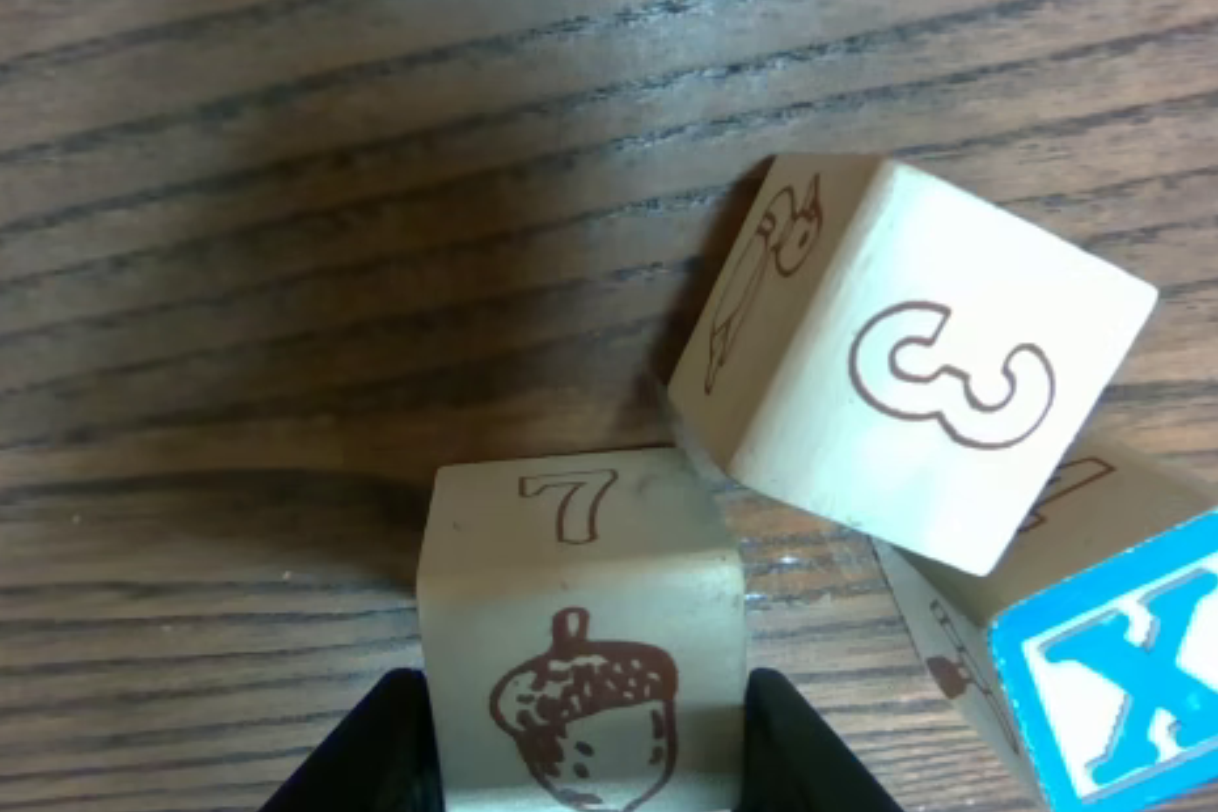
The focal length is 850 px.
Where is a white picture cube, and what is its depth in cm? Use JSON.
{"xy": [915, 333], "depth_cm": 7.3}
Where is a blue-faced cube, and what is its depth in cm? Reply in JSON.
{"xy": [1119, 653], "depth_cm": 8.4}
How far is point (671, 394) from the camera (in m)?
0.101
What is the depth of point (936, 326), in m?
0.073
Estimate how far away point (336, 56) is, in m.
0.089
